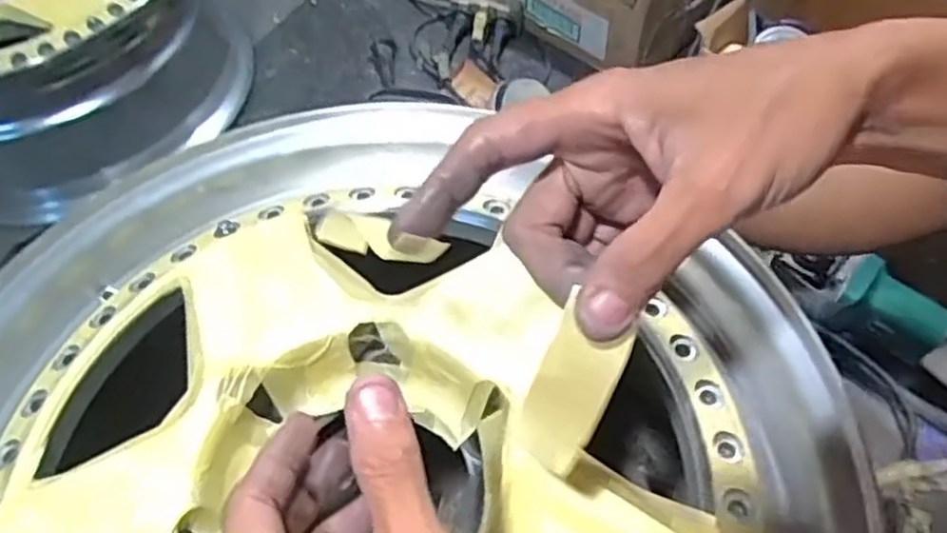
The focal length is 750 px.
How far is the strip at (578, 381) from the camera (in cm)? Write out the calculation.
Opposite edges: (628, 331), (566, 476)
True size ≈ 5.8 cm
Size in pixels = √((628 − 566)² + (476 − 331)²) = 158 px
Depth = focal length × true size / size in pixels = 750 × 5.8 / 158 = 27.5 cm
